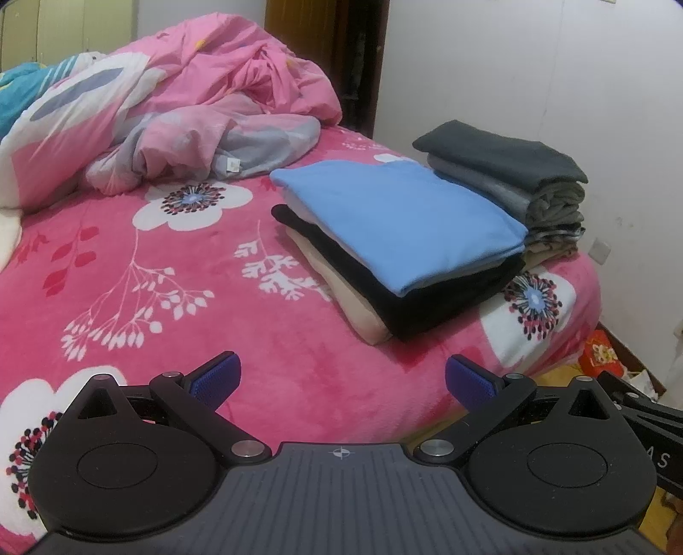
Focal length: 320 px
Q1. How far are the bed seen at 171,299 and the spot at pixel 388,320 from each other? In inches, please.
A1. 10.0

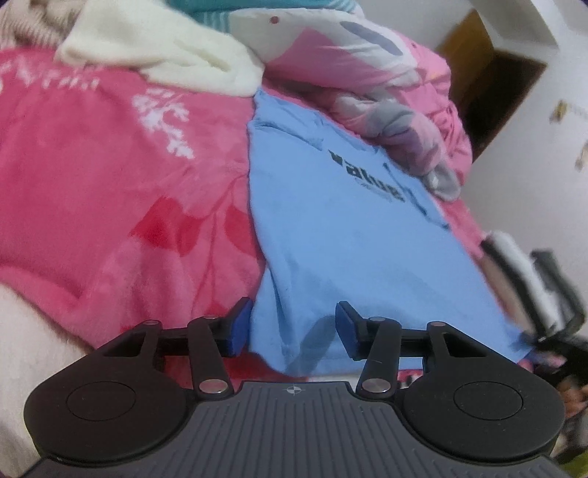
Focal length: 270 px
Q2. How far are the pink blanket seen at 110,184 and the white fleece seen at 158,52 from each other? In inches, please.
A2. 12.2

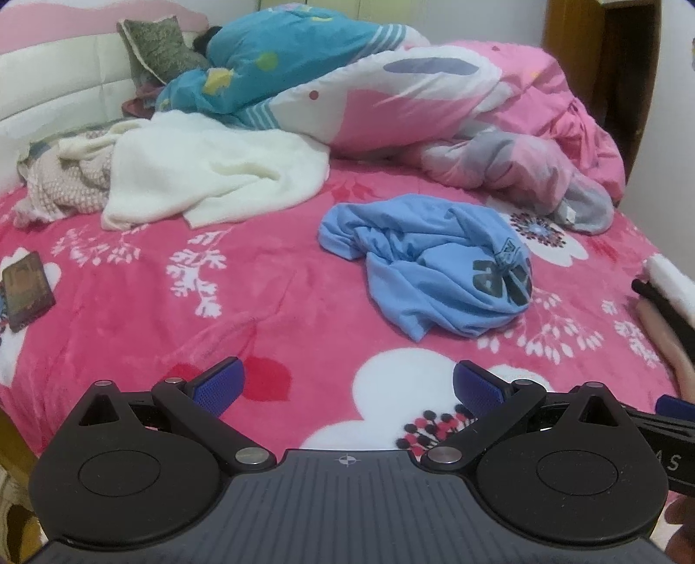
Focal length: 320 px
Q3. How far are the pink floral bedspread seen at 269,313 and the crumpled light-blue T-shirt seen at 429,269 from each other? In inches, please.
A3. 6.4

